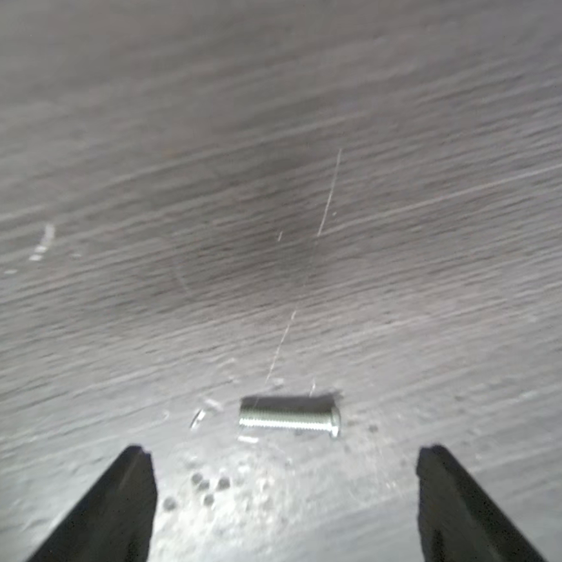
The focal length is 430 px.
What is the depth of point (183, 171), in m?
0.14
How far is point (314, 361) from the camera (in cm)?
14.2
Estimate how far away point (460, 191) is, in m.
0.14
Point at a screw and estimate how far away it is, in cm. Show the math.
Pixel: (262, 413)
Opposite edges: (240, 409), (340, 421)
Size in the image = √((340 - 240)² + (421 - 409)²) = 101 px
Real size ≈ 3.3 cm
Distance from the camera = focal length × real size / size in the image = 430 × 3.3 / 101 = 14.0 cm
